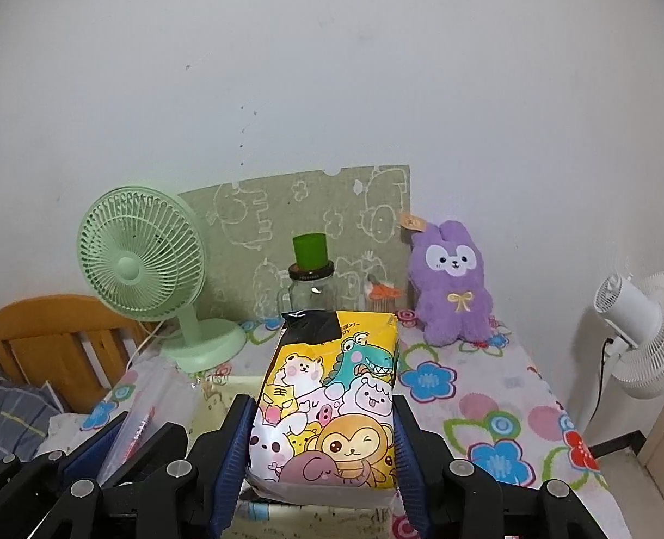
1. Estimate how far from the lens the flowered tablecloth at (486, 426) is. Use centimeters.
33.6
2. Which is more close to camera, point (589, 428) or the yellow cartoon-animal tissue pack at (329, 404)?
yellow cartoon-animal tissue pack at (329, 404)
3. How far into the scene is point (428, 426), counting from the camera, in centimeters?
35.3
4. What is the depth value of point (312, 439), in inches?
3.6
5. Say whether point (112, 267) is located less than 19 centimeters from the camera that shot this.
no
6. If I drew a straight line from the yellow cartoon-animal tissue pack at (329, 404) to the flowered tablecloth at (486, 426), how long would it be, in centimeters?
33.1
